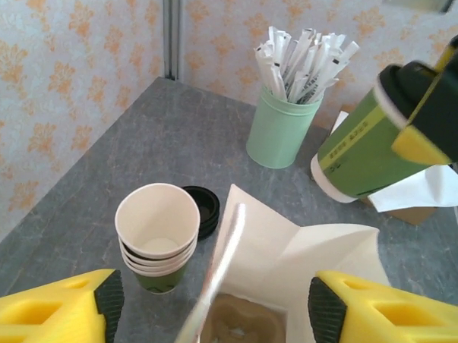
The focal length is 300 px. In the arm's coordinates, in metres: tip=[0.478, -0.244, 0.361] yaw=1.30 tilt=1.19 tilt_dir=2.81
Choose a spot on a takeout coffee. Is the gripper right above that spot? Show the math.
Takeout coffee: pixel (361, 149)
Spot straight below the gripper: below the picture
Offset right in the picture ~ 0.130 m
Offset up in the picture ~ 0.143 m
Picture right, in the arm's axes = (cos(yaw), sin(yaw)) = (cos(1.30), sin(1.30)) = (0.267, 0.964)
Picture up, in the arm's axes = (-sin(yaw), cos(yaw)) = (-0.964, 0.267)
Move = offset right * picture right + offset up * picture up = 0.130 * (0.267, 0.964) + 0.143 * (-0.964, 0.267) = (-0.103, 0.164) m
Target = tip + move = (0.478, -0.244) + (-0.103, 0.164) = (0.375, -0.080) m
Length of the move = sqrt((-0.103)**2 + 0.164**2) = 0.194 m
Lined up (within 0.02 m)? 0.194 >= 0.02, so no
